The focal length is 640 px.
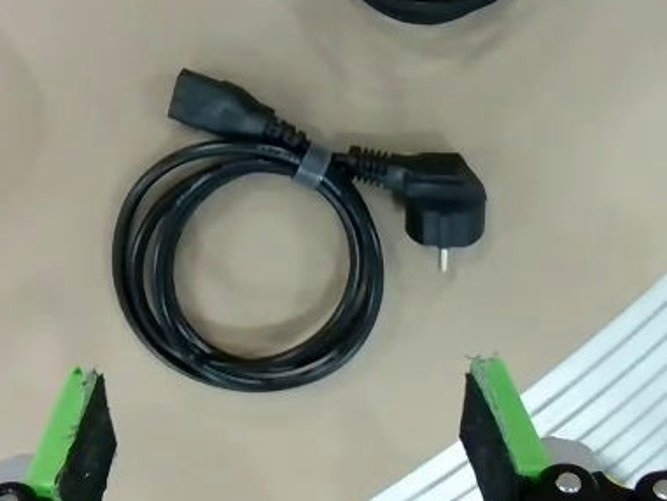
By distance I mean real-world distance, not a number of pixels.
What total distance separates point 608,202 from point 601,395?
27.7 cm

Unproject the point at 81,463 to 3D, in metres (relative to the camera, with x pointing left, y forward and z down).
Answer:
(0.049, 0.115, 0.043)

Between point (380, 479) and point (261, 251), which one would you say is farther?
point (380, 479)

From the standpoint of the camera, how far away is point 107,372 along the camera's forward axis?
0.309 m

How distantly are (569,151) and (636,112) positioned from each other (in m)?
0.046

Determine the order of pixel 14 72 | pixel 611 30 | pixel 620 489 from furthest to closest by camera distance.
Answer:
pixel 611 30, pixel 14 72, pixel 620 489

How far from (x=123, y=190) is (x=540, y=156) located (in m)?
0.205

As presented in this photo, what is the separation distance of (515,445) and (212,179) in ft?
0.649

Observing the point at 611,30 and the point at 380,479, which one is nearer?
the point at 611,30

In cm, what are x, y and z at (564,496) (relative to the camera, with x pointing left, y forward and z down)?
(-3.9, 9.7, 4.1)

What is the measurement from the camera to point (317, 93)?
0.286m

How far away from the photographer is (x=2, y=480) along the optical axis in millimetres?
99

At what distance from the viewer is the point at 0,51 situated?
0.260 meters

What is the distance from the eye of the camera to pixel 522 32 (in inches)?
11.41

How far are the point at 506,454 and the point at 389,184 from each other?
17.8 centimetres

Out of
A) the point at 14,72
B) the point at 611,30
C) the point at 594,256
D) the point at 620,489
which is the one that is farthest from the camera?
the point at 594,256

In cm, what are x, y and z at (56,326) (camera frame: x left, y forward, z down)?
(13.9, 29.9, 4.0)

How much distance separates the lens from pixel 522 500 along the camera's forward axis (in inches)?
4.15

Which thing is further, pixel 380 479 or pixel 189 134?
pixel 380 479

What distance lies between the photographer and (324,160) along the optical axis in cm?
26.9

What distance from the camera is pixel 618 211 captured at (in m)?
0.322

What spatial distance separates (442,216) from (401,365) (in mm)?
94

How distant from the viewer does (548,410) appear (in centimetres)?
52.4
